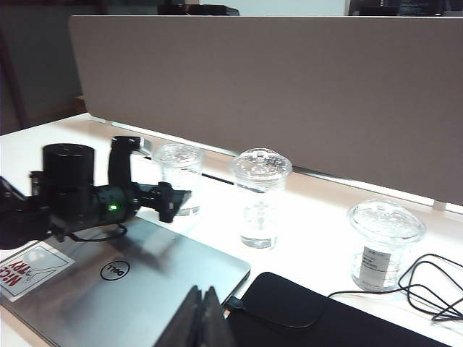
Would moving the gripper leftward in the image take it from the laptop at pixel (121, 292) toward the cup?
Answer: no
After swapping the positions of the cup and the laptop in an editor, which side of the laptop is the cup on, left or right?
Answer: left
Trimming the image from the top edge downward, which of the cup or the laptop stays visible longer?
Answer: the laptop
